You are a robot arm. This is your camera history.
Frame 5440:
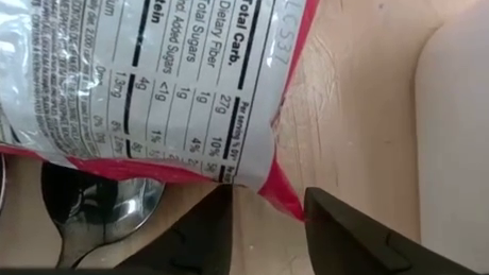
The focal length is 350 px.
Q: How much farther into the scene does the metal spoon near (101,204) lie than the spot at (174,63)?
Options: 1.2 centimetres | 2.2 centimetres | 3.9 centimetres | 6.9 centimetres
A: 3.9 centimetres
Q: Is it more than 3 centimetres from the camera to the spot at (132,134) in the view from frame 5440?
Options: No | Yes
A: Yes
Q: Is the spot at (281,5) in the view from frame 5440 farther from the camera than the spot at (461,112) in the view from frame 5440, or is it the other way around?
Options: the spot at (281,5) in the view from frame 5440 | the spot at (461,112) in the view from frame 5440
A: the spot at (461,112) in the view from frame 5440
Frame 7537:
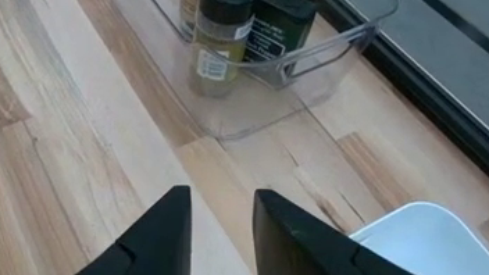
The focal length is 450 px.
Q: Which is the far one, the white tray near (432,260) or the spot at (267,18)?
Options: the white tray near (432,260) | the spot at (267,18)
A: the spot at (267,18)
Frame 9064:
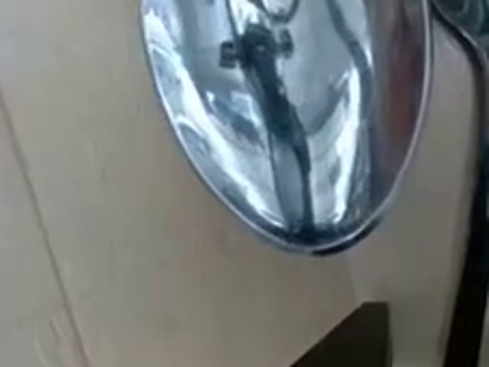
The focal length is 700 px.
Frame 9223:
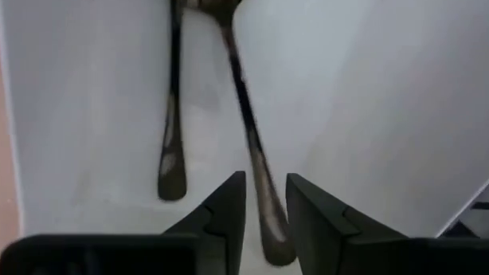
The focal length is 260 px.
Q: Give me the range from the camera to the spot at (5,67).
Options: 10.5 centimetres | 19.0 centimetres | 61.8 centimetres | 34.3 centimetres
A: 10.5 centimetres
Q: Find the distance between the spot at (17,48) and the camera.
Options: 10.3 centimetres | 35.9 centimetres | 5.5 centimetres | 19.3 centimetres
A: 10.3 centimetres
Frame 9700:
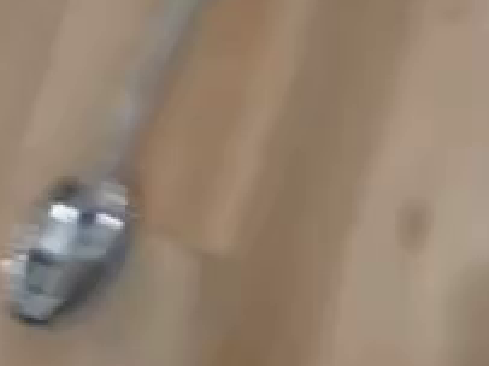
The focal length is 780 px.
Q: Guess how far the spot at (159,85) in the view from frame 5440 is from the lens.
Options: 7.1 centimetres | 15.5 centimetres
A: 7.1 centimetres
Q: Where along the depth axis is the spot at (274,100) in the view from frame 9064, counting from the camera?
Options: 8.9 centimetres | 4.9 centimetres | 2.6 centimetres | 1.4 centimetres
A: 8.9 centimetres
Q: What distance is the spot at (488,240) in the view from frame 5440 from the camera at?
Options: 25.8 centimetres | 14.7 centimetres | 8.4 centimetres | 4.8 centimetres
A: 8.4 centimetres
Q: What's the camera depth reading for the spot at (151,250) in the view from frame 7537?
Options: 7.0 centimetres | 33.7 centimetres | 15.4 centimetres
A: 7.0 centimetres
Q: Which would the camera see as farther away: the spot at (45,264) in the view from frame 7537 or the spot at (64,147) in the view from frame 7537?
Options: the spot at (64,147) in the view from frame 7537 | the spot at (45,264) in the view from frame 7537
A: the spot at (64,147) in the view from frame 7537
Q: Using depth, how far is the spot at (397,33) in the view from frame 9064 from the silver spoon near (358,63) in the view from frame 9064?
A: 0.6 centimetres
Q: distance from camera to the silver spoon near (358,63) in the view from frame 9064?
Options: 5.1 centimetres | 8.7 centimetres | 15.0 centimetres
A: 8.7 centimetres
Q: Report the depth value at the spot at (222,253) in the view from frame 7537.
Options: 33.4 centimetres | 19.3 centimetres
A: 33.4 centimetres
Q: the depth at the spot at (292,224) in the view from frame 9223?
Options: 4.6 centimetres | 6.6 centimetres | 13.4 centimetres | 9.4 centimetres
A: 9.4 centimetres
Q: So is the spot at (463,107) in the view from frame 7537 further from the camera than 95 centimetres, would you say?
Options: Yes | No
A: No
